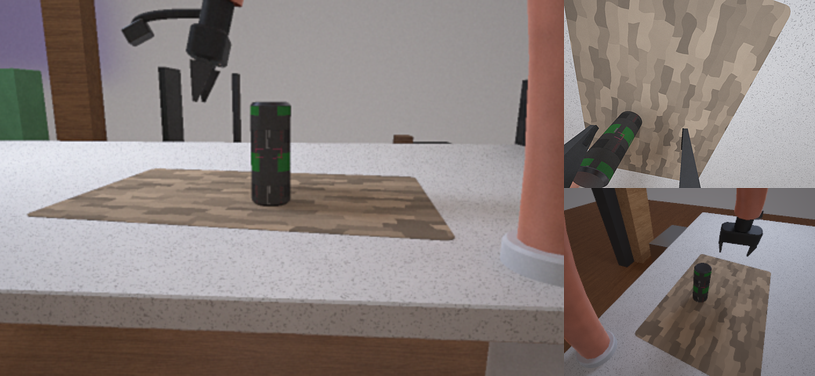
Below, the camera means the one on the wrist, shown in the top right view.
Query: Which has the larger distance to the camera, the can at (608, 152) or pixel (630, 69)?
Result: Pixel (630, 69), it's more distant.
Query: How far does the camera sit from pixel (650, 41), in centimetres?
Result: Depth: 20.8 cm.
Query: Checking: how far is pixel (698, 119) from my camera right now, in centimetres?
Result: Maybe 28.2 cm.
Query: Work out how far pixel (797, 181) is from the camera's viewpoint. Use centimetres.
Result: 37.9 cm.
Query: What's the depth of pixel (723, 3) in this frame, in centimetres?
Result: Around 18.0 cm.
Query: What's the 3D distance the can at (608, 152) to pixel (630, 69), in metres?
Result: About 0.145 m apart.
